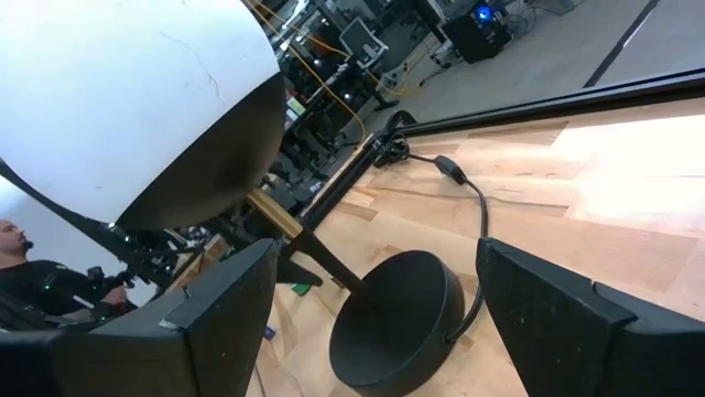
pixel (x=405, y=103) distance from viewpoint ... 4691 mm
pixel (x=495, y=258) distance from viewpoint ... 98 mm
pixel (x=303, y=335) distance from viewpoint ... 499 mm
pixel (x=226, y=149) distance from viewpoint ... 257 mm
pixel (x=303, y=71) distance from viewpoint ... 4154 mm
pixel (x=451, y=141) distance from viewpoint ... 583 mm
